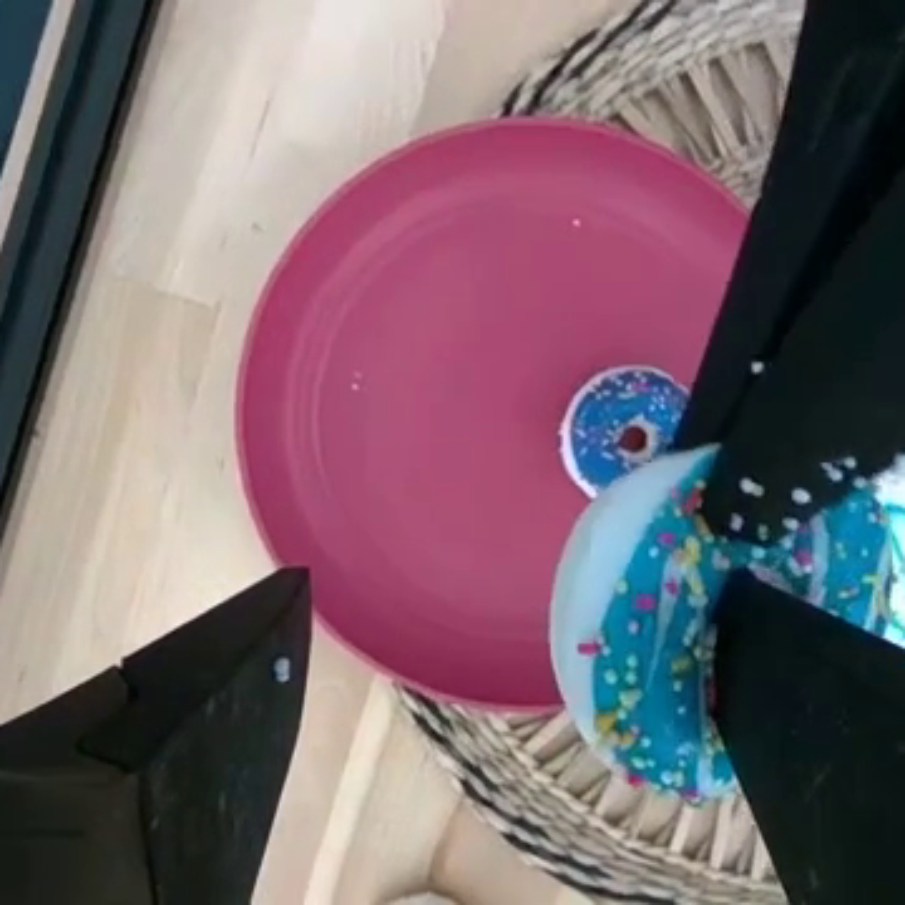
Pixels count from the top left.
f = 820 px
- If you push the small blue donut at x=629, y=428 sideways from its right side, as seen from the camera, does it move toward the gripper or away from the gripper?
- toward the gripper
- Suppose a radar at the camera lens pinged once. Would the echo off the blue sprinkled donut at x=654, y=639 arrive after the echo off the small blue donut at x=629, y=428?
- no
